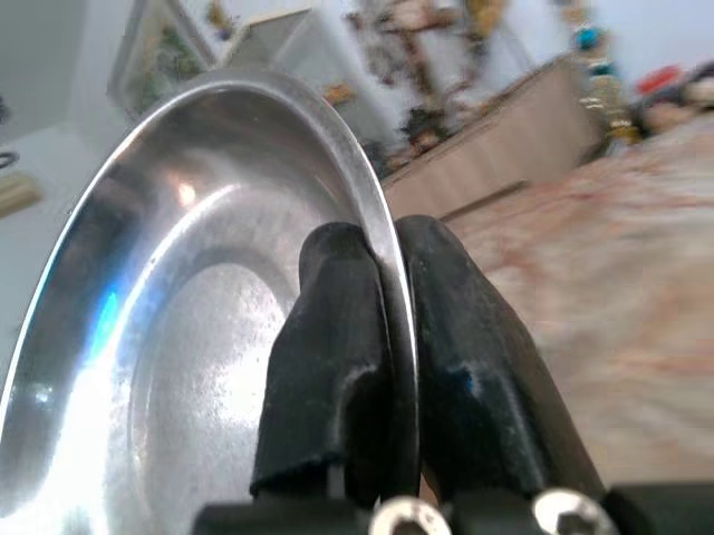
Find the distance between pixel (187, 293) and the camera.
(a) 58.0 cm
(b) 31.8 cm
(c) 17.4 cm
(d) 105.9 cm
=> (c) 17.4 cm
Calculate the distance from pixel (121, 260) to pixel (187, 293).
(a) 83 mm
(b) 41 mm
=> (b) 41 mm
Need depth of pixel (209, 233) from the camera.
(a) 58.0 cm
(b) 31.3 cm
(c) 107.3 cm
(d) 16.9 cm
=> (d) 16.9 cm
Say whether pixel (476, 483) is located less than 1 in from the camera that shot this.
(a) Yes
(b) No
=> (b) No
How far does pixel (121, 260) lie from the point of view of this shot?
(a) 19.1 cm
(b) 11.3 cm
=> (a) 19.1 cm
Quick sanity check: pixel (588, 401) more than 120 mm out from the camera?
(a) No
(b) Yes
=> (b) Yes
